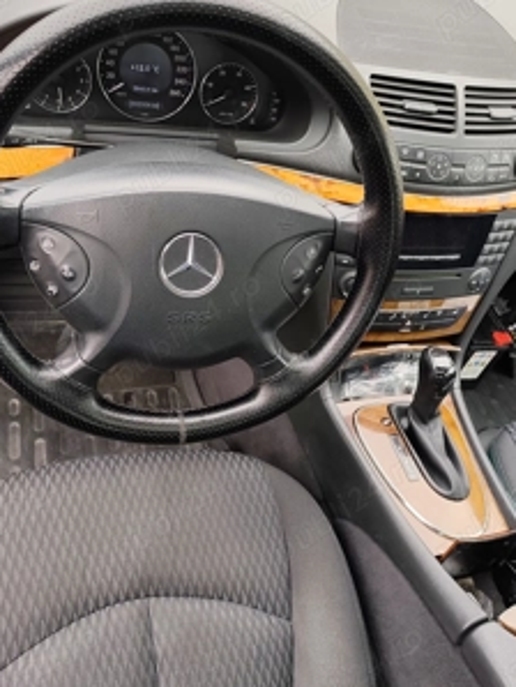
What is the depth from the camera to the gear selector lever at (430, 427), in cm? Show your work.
Edges: (428, 348), (444, 498)
Real span across the line of sight: about 20.0 cm
Span in the image = sqrt((444 - 428)^2 + (498 - 348)^2) = 151 px
Focal length: about 610 px
Distance = focal length * real span / span in the image = 610 * 20.0 / 151 = 80.8 cm
